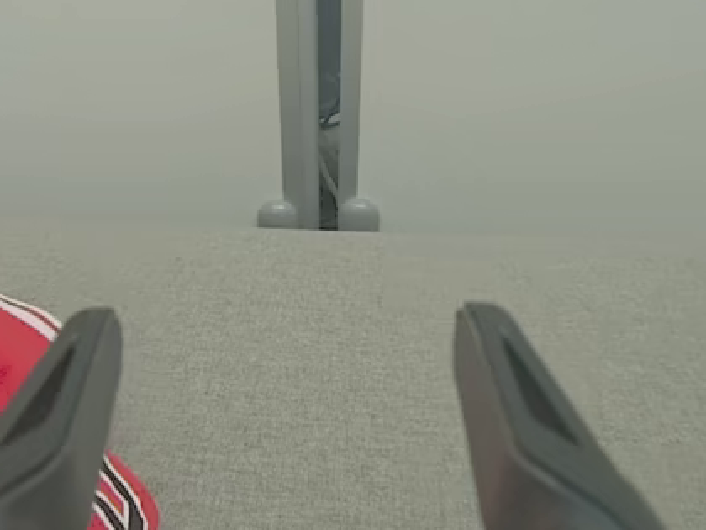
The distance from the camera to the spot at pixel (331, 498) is 288 millimetres.
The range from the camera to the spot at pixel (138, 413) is 321 millimetres.
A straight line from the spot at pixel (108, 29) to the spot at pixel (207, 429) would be 493 millimetres long.
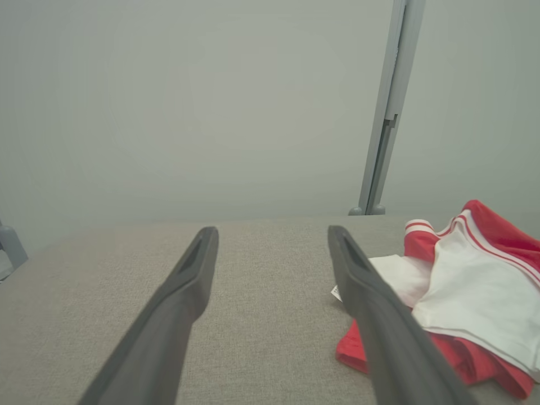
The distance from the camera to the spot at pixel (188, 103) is 649 millimetres.
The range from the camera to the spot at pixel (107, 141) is 662 millimetres.
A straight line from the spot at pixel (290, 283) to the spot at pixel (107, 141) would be 582 millimetres long.
